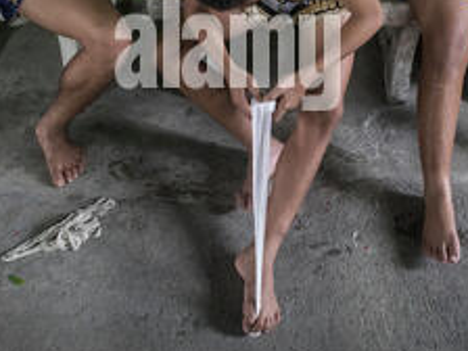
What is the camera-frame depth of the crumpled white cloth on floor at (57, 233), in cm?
210.4
